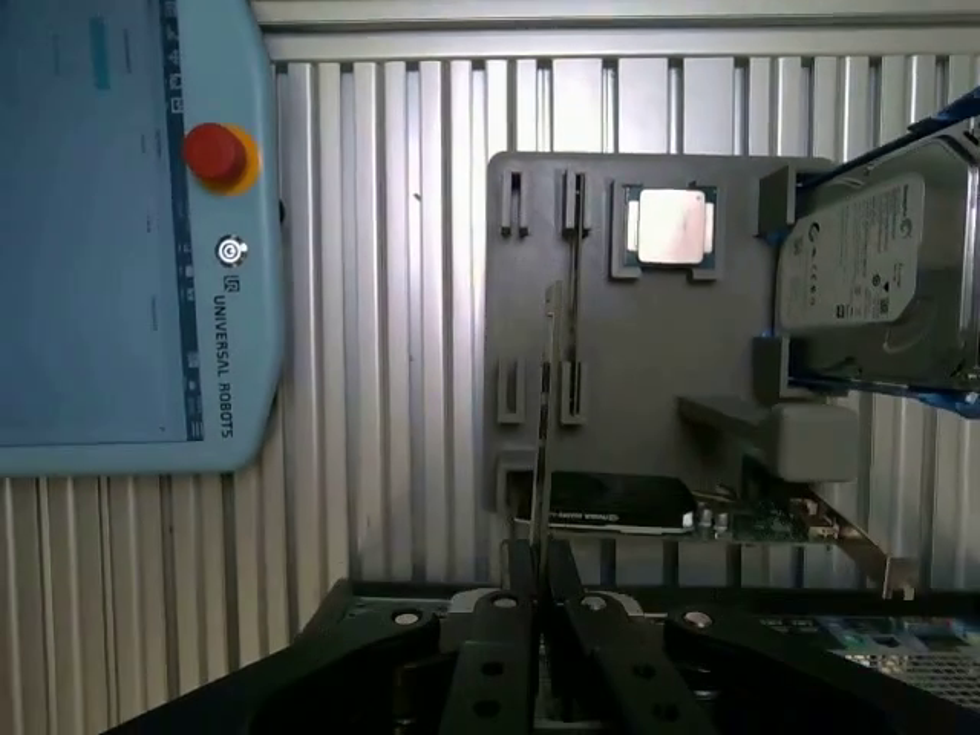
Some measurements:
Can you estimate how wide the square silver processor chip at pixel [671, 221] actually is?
Roughly 5.0 centimeters.
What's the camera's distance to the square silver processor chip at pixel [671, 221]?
34.5 centimeters from the camera.
